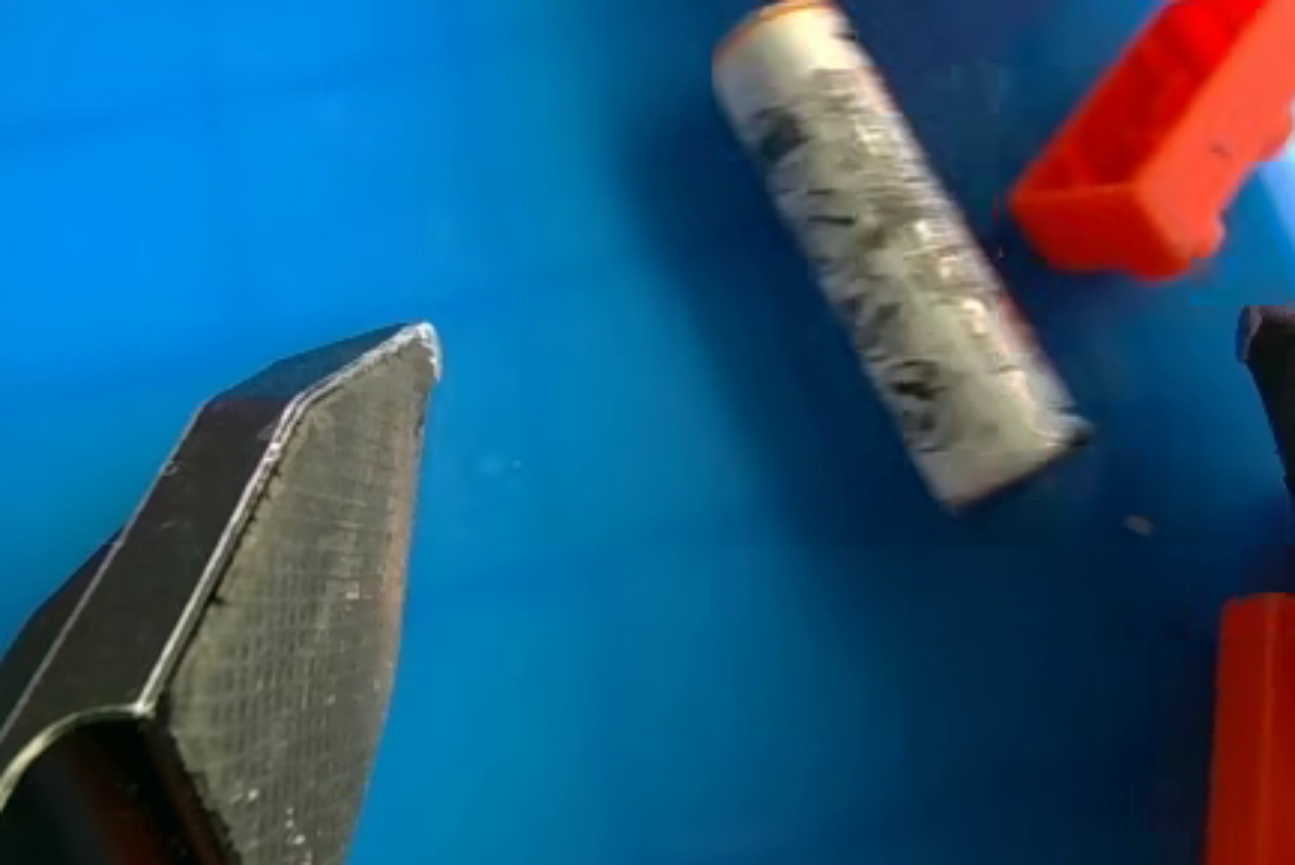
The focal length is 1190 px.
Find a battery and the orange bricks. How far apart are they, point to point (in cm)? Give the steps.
Battery: at (892, 252), depth ≈ 10.6 cm
Orange bricks: at (1167, 127), depth ≈ 10.8 cm
Offset in the image plane ≈ 2.8 cm
Depth offset = 10.8 - 10.6 = 0.2 cm
Distance = sqrt(offset in the image plane^2 + depth offset^2) = sqrt(2.8^2 + 0.2^2) = 2.8 cm
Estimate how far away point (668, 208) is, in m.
0.121
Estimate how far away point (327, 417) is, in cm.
7.9
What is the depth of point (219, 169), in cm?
12.1
